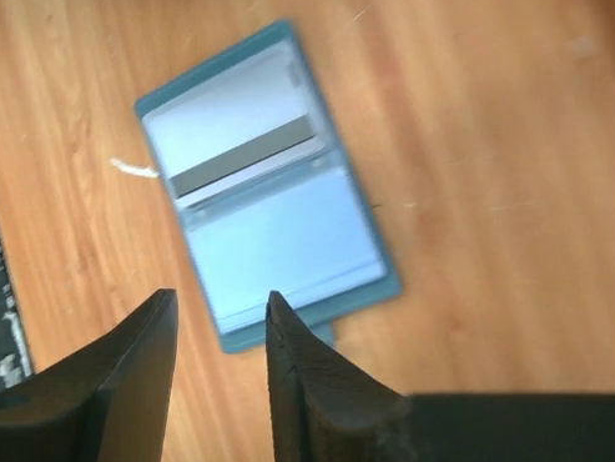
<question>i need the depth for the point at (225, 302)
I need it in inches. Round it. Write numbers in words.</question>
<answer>twelve inches</answer>
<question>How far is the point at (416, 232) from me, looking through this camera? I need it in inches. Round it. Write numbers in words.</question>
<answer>eleven inches</answer>
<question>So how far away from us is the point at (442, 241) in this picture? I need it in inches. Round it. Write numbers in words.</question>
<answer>eleven inches</answer>
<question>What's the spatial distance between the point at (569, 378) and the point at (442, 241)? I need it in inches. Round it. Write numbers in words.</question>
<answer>three inches</answer>
